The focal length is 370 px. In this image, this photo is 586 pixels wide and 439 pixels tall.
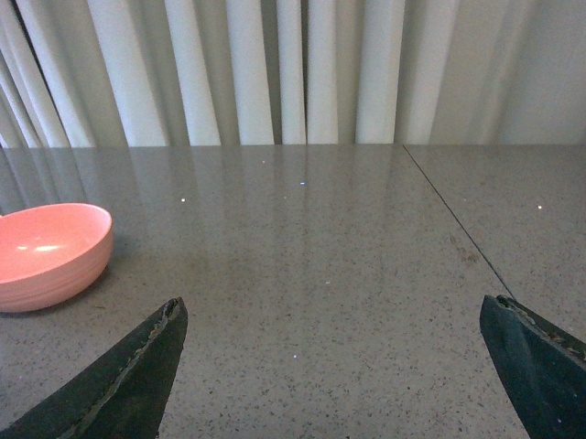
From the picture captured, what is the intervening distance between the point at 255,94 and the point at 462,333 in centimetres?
53.5

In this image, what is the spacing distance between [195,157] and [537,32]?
2.098ft

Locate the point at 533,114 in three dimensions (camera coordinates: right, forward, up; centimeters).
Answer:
(46.2, 69.6, 21.1)

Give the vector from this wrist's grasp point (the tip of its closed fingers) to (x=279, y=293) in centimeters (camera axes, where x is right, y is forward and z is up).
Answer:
(-2.1, 24.0, -4.2)

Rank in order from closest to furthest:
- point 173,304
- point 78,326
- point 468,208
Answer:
point 173,304 < point 78,326 < point 468,208

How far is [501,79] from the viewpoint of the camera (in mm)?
665

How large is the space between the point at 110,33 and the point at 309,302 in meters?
0.58

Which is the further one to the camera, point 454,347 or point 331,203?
point 331,203

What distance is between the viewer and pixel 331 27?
60.4cm

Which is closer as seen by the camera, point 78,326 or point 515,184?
point 78,326

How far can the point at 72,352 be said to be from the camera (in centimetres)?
28.2

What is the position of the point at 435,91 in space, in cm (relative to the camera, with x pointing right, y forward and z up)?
(26.2, 66.8, 24.4)

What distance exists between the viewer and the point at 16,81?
656 millimetres

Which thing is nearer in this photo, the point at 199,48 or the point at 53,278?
the point at 53,278

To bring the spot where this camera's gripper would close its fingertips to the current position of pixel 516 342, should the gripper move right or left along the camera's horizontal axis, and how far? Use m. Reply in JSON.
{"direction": "right", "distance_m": 0.045}

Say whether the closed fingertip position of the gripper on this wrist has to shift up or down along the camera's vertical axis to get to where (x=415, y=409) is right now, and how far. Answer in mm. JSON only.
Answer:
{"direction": "down", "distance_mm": 100}

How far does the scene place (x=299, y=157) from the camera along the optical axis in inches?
25.51

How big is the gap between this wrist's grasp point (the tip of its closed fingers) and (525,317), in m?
0.05

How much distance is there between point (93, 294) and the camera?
0.34 metres

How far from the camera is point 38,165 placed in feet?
2.10

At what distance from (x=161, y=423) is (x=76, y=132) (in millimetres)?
661

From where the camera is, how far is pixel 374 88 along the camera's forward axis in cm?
66.4

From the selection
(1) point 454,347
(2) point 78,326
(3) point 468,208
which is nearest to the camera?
(1) point 454,347

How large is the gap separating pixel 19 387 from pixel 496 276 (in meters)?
0.41

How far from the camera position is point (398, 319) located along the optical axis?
309 millimetres

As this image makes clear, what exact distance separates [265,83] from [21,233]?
0.46 meters

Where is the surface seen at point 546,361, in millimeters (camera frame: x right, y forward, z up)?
(54, 77, -30)
